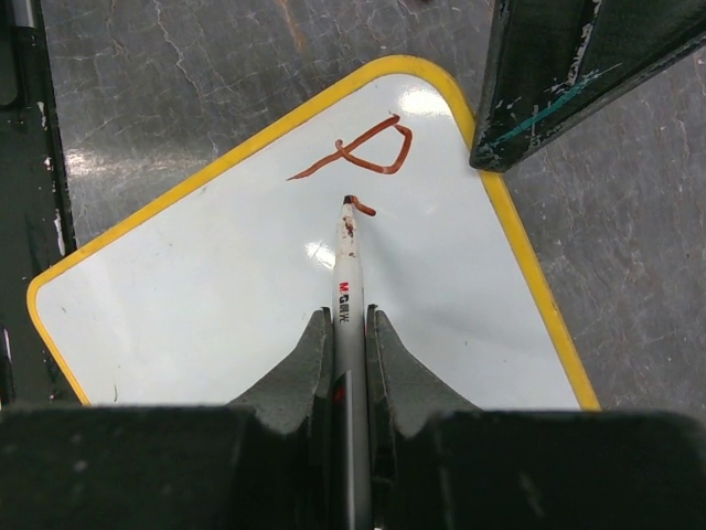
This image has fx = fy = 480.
The depth at the dark desk near (665, 221) is 0.439 m.
Ranking pixel (637, 83) and the marker near (346, 265) by depth, the farther comes out as the marker near (346, 265).
The photo places pixel (314, 69) at a depth of 0.352 m.
For pixel (207, 414) versus the whiteboard near (224, 298), closer to the camera is pixel (207, 414).
Pixel (616, 260) sits 0.425 m from the camera.
Relative to the camera, pixel (330, 114) sits at a depth of 0.172 m.
